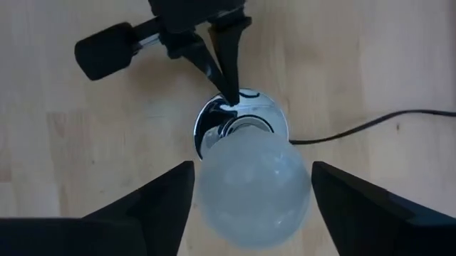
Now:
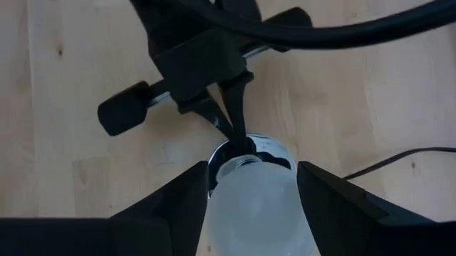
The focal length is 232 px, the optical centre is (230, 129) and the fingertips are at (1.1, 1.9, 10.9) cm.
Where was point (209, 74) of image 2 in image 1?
[203, 10]
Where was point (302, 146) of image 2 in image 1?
[293, 104]
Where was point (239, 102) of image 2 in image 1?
[233, 50]
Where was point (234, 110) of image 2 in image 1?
[227, 60]
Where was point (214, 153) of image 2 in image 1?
[204, 107]
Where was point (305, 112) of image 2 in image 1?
[298, 69]
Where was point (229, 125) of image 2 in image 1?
[221, 77]
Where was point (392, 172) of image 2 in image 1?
[378, 133]
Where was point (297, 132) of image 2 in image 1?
[289, 89]
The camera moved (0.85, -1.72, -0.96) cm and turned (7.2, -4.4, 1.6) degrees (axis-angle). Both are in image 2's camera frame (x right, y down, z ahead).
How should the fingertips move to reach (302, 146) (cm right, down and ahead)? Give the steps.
In image 1: (293, 104)
Lens distortion: small
Corrected for the turn = (293, 104) rotated by (-7.2, 4.4, -1.6) degrees = (312, 131)
Parallax in y = 131 - 146 = -15 px
Pixels from centre = 131 - 129 = 2 px
Depth = (focal length × move down - pixels from centre × move ahead) / parallax = (232 × (-1.72) - 2 × (-0.96)) / (-15) = (-399.04 - (-1.92)) / (-15) = -397.12 / (-15) = 26.5 cm
Right of the camera = (x - centre x) × depth / focal length = (302 - 230) × 26.5 / 232 = 8.2 cm
Down from the camera = (y - centre y) × depth / focal length = (146 - 129) × 26.5 / 232 = 1.9 cm
From the fingertips = (right, down, depth) - fingertips = (8.2, 1.9, 26.5) - (1.1, 1.9, 10.9) = (7.1, 0.0, 15.6) cm
Between the fingers? no
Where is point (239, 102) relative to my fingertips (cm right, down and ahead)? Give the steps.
In image 1: (233, 50)
Lens distortion: small
Corrected for the turn = (233, 50) rotated by (-7.2, 4.4, -1.6) degrees = (249, 81)
Parallax in y = 81 - 102 = -21 px
Pixels from centre = 81 - 129 = -48 px
Depth = (focal length × move down - pixels from centre × move ahead) / parallax = (232 × (-1.72) - (-48) × (-0.96)) / (-21) = (-399.04 - 46.08) / (-21) = -445.12 / (-21) = 21.2 cm
Right of the camera = (x - centre x) × depth / focal length = (239 - 230) × 21.2 / 232 = 0.8 cm
Down from the camera = (y - centre y) × depth / focal length = (102 - 129) × 21.2 / 232 = -2.5 cm
From the fingertips = (right, down, depth) - fingertips = (0.8, -2.5, 21.2) - (1.1, 1.9, 10.9) = (-0.3, -4.4, 10.3) cm
Between the fingers? no
